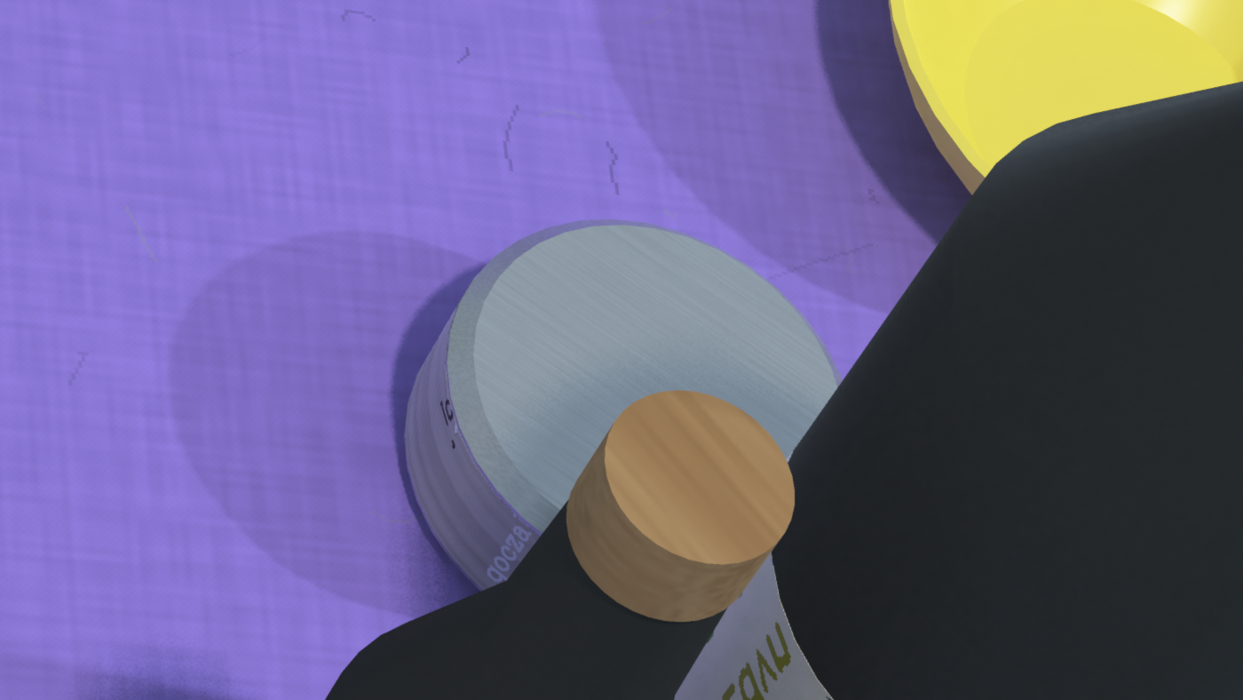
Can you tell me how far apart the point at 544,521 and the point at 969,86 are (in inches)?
7.34

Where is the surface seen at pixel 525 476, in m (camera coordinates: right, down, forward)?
(-0.018, 0.024, 1.045)

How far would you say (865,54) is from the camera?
1181 mm

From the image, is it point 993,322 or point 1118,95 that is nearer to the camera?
point 993,322

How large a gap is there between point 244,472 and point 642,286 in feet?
0.28

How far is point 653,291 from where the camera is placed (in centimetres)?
108.0

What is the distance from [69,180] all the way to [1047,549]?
31.3 cm

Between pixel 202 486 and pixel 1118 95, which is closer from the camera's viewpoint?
pixel 202 486

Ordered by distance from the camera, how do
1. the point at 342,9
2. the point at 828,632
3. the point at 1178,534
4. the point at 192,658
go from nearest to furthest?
the point at 1178,534, the point at 828,632, the point at 192,658, the point at 342,9

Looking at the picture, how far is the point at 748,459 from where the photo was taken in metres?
0.81

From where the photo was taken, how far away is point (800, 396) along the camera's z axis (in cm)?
107.8

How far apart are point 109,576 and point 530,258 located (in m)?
0.10

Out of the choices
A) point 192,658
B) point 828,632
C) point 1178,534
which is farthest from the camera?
point 192,658

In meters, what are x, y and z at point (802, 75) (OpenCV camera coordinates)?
(0.039, -0.059, 1.172)

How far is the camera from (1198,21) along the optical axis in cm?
121.3

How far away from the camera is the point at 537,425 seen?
3.452ft

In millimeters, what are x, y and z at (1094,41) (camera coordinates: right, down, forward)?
(104, -68, 1201)

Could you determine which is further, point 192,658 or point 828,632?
point 192,658

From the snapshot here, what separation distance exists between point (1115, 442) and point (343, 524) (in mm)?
276

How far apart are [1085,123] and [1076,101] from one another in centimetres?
33.5

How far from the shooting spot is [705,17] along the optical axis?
1171mm

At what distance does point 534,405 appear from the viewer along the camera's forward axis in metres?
1.05

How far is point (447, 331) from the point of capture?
1067 millimetres
